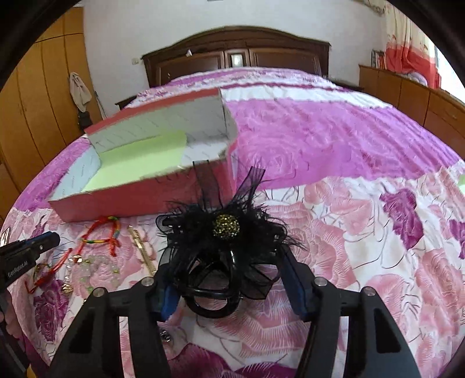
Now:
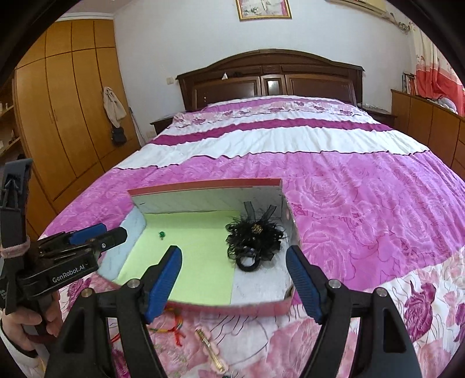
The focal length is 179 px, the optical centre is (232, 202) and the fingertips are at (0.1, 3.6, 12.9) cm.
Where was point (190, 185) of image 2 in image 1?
[138, 110]
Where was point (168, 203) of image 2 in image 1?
[120, 134]
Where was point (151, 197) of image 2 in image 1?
[104, 131]
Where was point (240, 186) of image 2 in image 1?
[183, 101]
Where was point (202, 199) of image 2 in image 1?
[150, 123]
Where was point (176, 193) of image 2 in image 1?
[126, 121]
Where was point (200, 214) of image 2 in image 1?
[150, 140]
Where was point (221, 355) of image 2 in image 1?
[154, 256]
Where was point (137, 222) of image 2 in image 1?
[93, 161]
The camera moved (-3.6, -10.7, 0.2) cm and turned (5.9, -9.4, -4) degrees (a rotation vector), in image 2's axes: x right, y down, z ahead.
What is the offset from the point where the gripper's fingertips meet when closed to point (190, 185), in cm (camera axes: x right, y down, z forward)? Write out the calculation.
In image 1: (138, 110)
Lens distortion: too large to triangulate
Depth ≈ 26.6 cm
Right of the camera ≈ -6.4 cm
Down from the camera ≈ -2.5 cm
Offset = (right, down, depth) − fingertips = (-6.4, -2.5, 26.6) − (0.1, 3.6, 12.9) = (-6.5, -6.1, 13.7) cm
Between the fingers? no
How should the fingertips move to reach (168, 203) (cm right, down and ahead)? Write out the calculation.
In image 1: (120, 134)
Lens distortion: too large to triangulate
Depth ≈ 29.8 cm
Right of the camera ≈ -11.2 cm
Down from the camera ≈ 0.2 cm
Offset = (right, down, depth) − fingertips = (-11.2, 0.2, 29.8) − (0.1, 3.6, 12.9) = (-11.3, -3.4, 16.9) cm
Between the fingers? no
